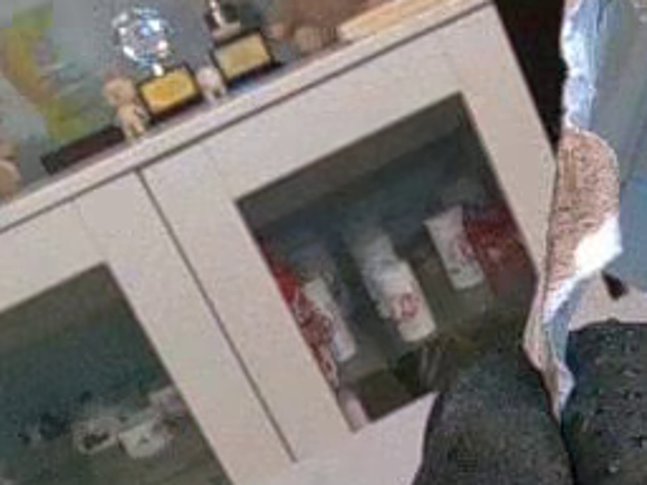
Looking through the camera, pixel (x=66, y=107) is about 1.17 meters away.
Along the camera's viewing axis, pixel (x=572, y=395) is 0.09 meters out.
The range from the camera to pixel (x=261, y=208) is 0.99 meters.
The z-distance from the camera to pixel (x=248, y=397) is 0.99 meters.
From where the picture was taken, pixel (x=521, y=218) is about 1.00 meters away.
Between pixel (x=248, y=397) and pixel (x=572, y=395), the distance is 0.92 meters.
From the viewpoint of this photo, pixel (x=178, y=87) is 1.16 meters away.
